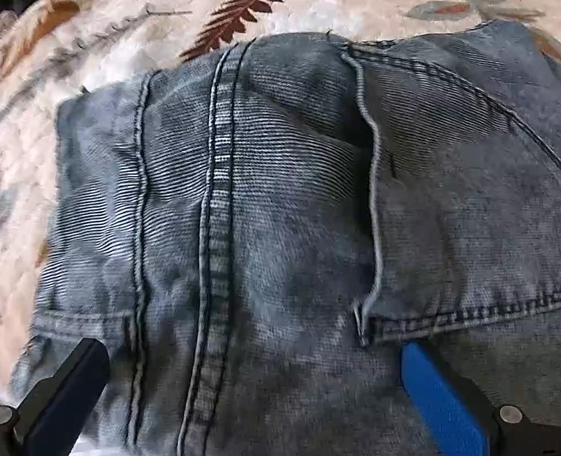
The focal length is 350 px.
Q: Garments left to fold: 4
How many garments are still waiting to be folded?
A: 4 garments
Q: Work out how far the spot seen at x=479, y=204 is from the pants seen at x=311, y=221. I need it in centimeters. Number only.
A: 7.0
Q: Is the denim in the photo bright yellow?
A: No, it's grey.
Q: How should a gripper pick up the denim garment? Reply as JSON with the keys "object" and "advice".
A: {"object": "denim garment", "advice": "Pinch a fold of the fabric firmly and lift slowly so it doesn't slip or drag the cloth beneath it."}
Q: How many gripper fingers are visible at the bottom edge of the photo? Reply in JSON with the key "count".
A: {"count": 2}
